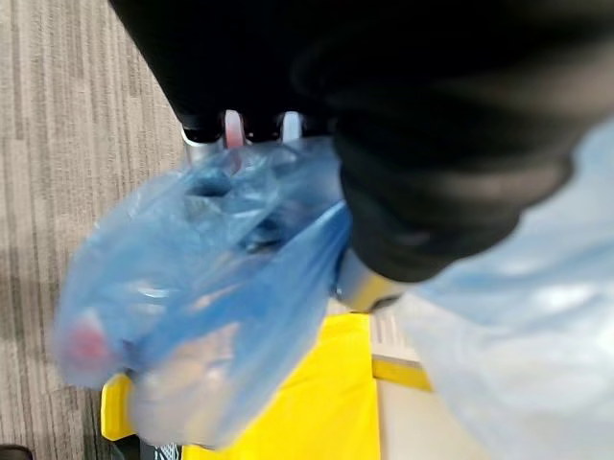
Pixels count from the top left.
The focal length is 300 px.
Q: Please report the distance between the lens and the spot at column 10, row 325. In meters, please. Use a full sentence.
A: The spot at column 10, row 325 sits 0.482 meters from the camera.
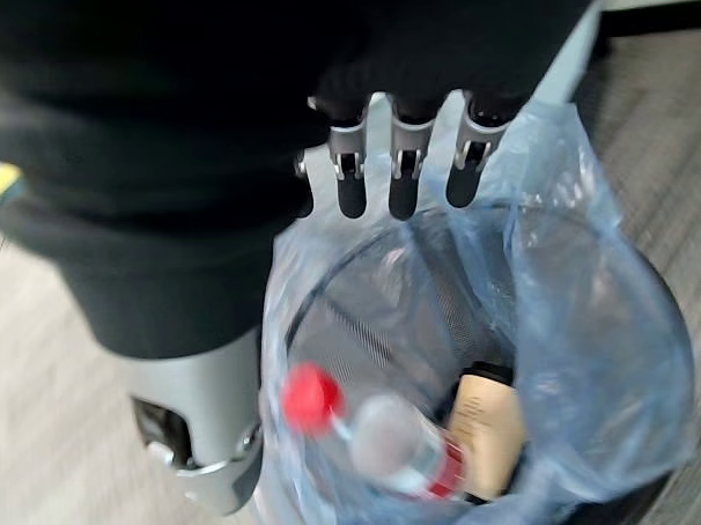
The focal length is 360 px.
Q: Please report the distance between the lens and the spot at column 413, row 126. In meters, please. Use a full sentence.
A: The spot at column 413, row 126 sits 0.131 meters from the camera.
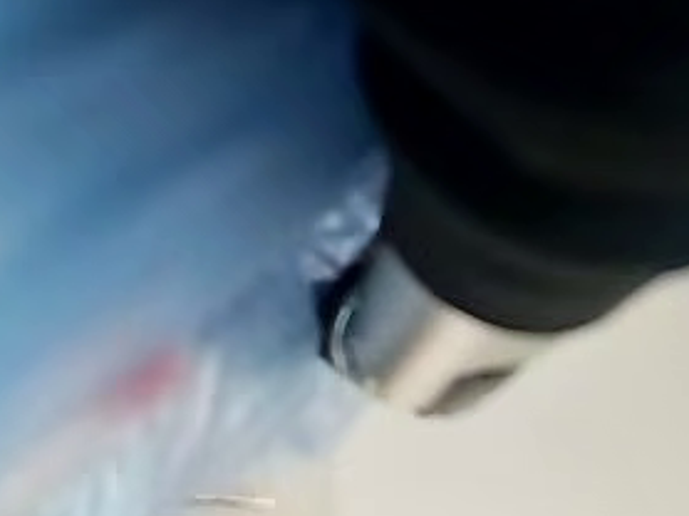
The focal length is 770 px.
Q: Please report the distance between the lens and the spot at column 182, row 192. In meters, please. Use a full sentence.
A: The spot at column 182, row 192 sits 0.100 meters from the camera.
